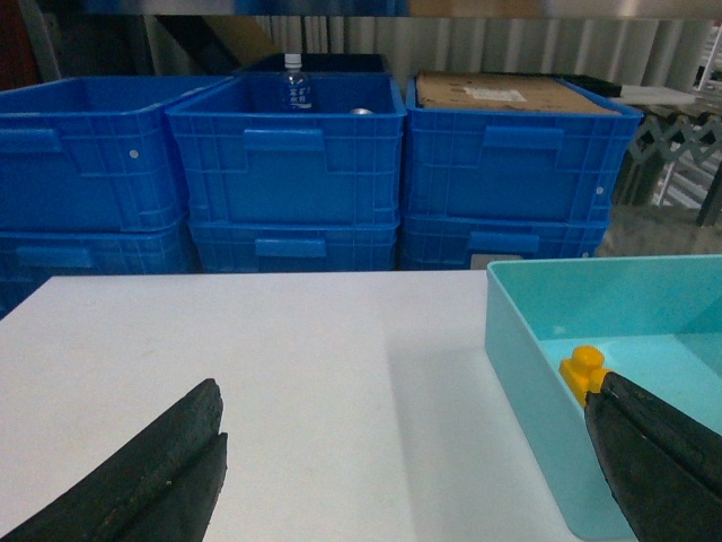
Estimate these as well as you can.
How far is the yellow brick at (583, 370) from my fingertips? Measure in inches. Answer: approximately 14 in
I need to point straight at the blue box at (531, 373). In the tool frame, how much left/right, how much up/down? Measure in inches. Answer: right by 5 in; down by 7 in
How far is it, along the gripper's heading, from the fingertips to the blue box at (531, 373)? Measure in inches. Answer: approximately 8 in
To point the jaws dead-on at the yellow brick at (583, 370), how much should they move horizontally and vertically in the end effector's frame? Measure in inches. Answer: right by 7 in; down by 8 in
